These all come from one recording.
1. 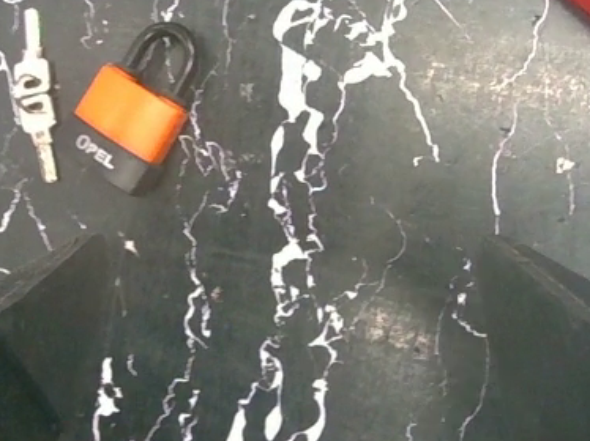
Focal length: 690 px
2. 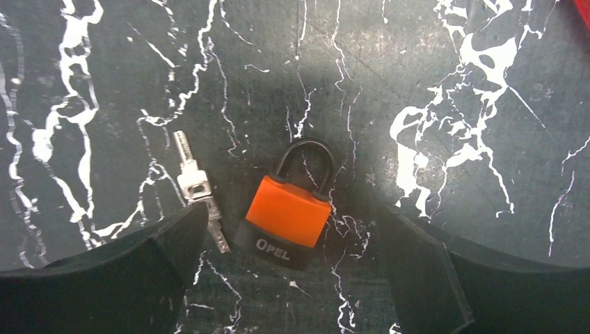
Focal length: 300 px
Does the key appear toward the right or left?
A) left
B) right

A

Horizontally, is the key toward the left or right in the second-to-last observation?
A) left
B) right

A

